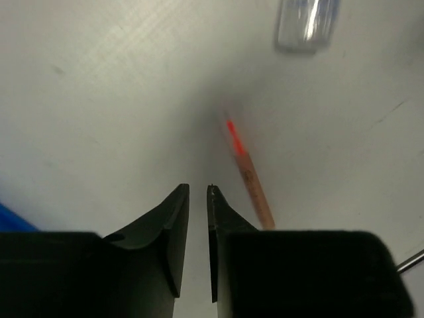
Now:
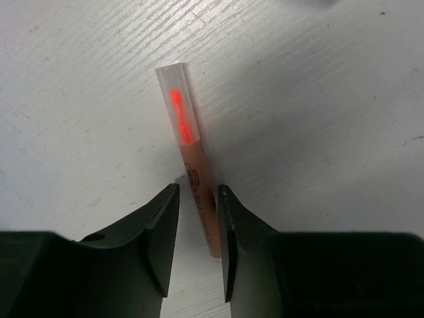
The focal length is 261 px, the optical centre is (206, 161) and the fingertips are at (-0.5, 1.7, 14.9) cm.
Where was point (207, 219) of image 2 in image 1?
[261, 204]
